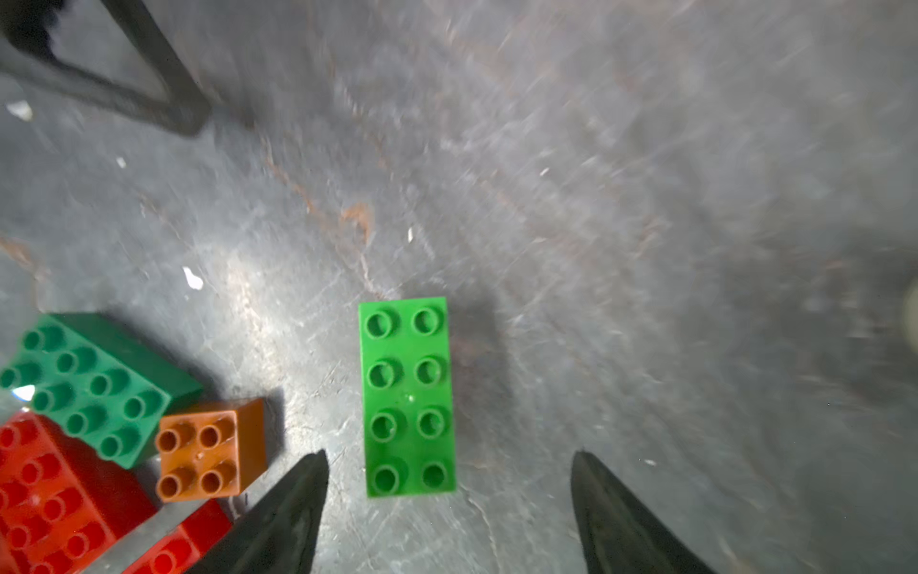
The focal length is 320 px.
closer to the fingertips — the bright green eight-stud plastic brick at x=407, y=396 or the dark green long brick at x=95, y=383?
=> The bright green eight-stud plastic brick.
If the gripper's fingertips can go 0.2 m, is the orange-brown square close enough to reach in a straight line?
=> Yes.
